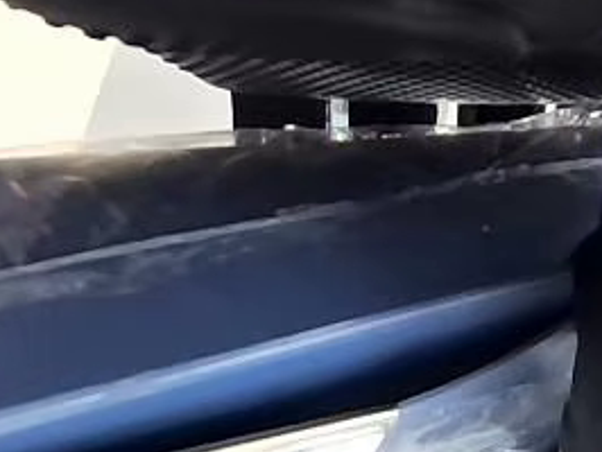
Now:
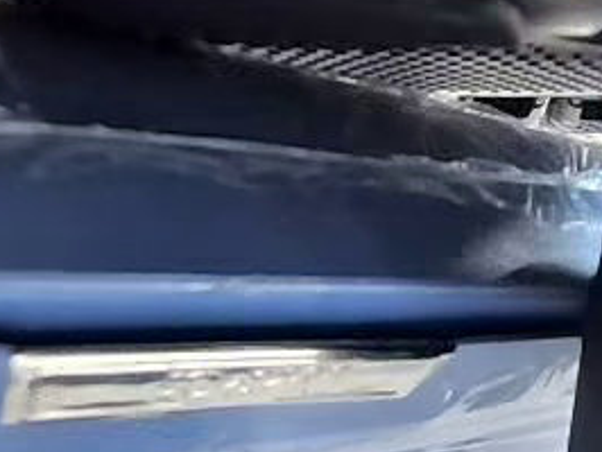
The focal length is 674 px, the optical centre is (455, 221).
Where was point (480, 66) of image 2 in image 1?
moved
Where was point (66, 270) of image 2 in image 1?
moved
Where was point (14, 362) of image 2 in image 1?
moved
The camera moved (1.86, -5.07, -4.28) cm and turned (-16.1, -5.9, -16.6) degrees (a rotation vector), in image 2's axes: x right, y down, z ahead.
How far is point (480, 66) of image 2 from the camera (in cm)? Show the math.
Same point in image 1: it moved, so can't triangulate
Depth by eye ≈ 7.6 cm
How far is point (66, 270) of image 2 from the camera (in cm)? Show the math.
Same point in image 1: it moved, so can't triangulate
Depth by eye ≈ 6.1 cm
